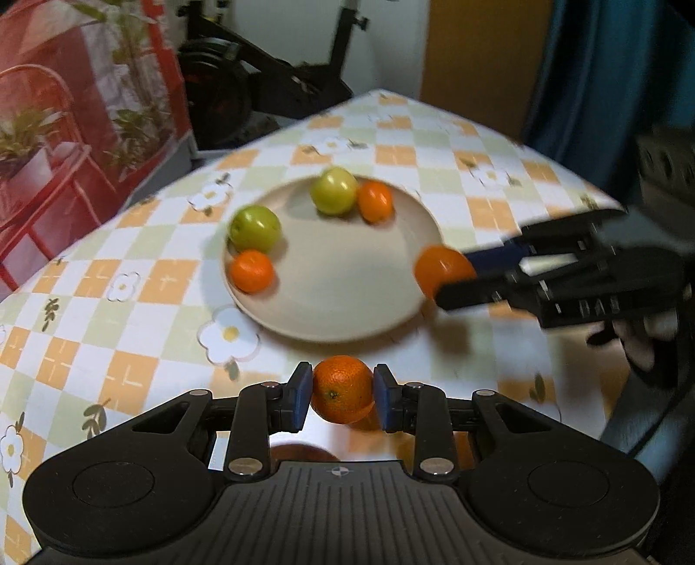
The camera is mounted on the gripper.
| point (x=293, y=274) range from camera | 28.6cm |
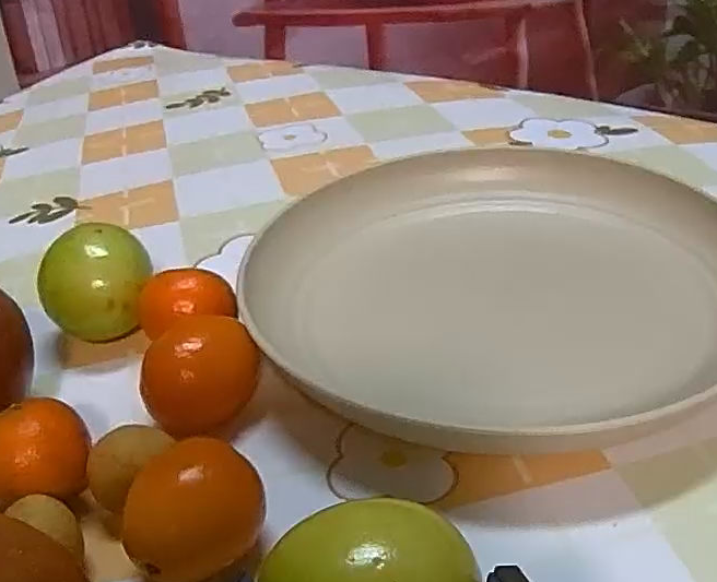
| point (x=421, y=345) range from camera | 28.4cm |
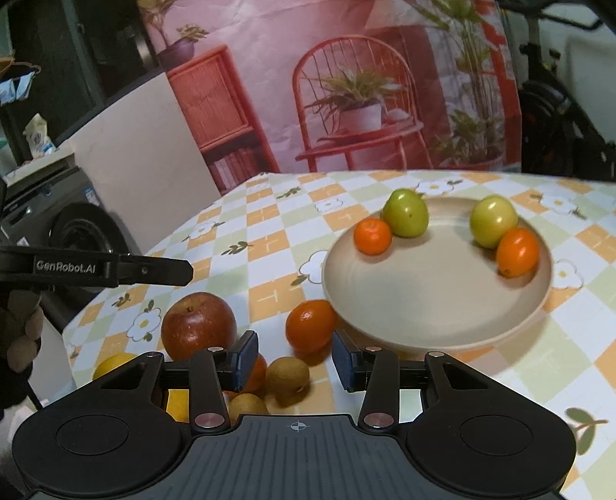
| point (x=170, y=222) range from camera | 125.7cm |
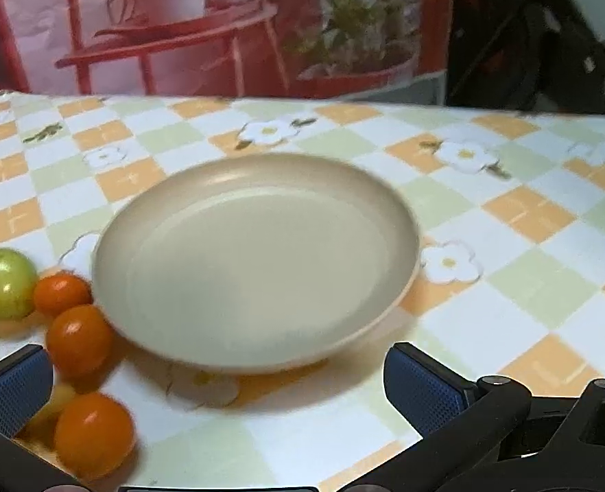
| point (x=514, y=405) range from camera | 8.4cm |
